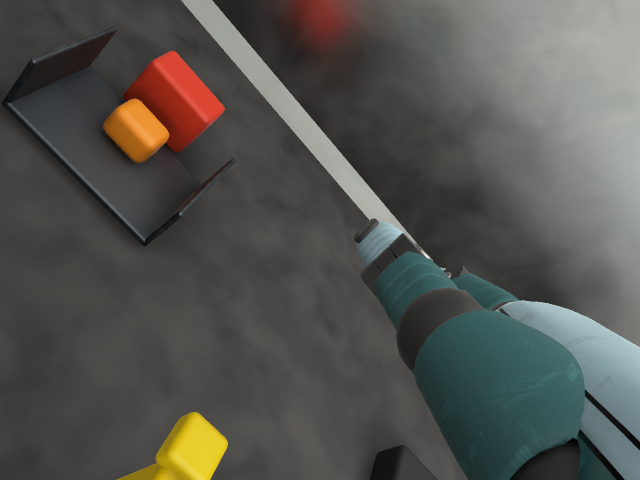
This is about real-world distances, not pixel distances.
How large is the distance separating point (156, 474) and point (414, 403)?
0.350 meters

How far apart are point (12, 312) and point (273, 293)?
0.194 m

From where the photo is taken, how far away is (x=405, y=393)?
1.677 feet

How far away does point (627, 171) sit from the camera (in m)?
0.506

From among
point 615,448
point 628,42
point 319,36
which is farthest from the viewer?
point 319,36

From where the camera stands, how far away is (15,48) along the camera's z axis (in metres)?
0.375

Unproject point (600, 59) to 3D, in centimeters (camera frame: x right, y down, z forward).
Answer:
(22.8, -14.7, 46.6)

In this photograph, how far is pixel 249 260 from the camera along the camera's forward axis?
1.456 ft

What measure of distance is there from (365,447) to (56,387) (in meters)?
0.240

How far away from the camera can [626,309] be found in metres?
0.579

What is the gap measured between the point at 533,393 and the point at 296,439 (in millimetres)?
340

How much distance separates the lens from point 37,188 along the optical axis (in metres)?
0.340

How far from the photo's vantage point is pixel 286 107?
2.298 meters

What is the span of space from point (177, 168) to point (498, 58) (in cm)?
28.5

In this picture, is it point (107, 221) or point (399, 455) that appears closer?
point (107, 221)

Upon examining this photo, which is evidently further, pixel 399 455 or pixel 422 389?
pixel 399 455

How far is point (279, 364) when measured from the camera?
16.40 inches

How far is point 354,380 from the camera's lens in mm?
469

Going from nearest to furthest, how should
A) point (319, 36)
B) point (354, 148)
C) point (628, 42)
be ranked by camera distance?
point (628, 42)
point (319, 36)
point (354, 148)

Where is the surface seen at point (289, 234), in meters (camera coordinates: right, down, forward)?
(-0.026, -0.005, 0.495)

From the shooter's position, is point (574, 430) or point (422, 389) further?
point (422, 389)

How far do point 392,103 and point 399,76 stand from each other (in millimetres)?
27

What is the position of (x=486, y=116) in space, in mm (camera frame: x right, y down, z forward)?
(151, -112, 519)
